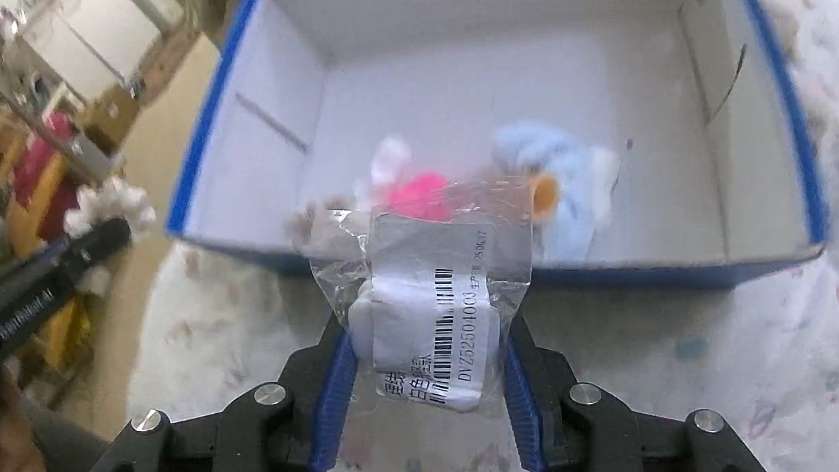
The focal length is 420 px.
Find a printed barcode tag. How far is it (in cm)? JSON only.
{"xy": [433, 317], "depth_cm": 10.5}
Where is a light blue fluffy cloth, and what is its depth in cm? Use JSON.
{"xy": [528, 147], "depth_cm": 23.6}
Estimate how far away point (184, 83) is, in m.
1.74
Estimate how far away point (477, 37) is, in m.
0.34
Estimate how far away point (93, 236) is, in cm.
17.0
